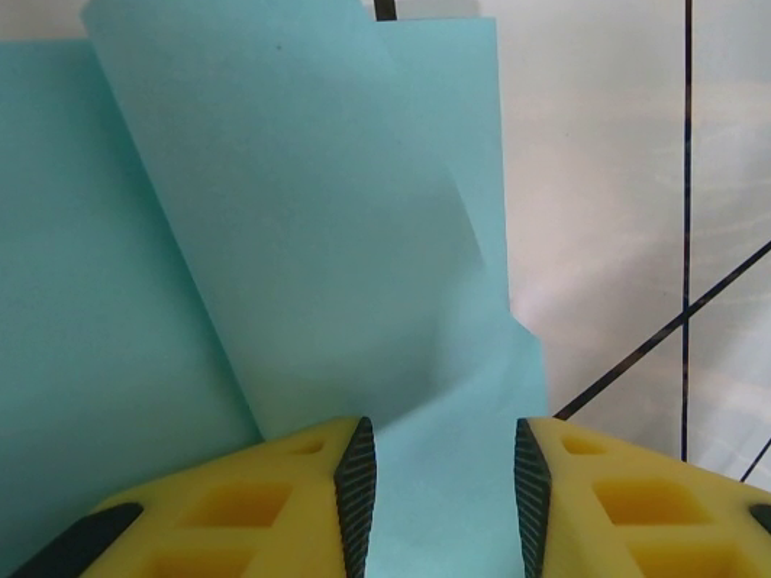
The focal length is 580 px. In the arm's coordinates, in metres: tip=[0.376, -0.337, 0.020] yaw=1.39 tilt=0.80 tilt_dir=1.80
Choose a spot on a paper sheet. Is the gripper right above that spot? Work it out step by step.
Paper sheet: at (264, 245)
Where the gripper would land: (410, 424)
Gap right in the picture ≈ -0.026 m
Gap up in the picture ≈ 0.036 m
Picture right, in the arm's axes = (cos(yaw), sin(yaw)) = (cos(1.39), sin(1.39)) = (0.180, 0.984)
Picture up, in the arm's axes = (-sin(yaw), cos(yaw)) = (-0.984, 0.180)
Move = gap right × picture right + gap up × picture up = -0.026 × (0.180, 0.984) + 0.036 × (-0.984, 0.180) = (-0.040, -0.019) m
New position = tip + move = (0.376, -0.337) + (-0.040, -0.019) = (0.336, -0.356) m
Length of the move = √((-0.040)² + (-0.019)²) = 0.044 m
Lined up (within 0.02 m)? 0.044 ≥ 0.02, so no
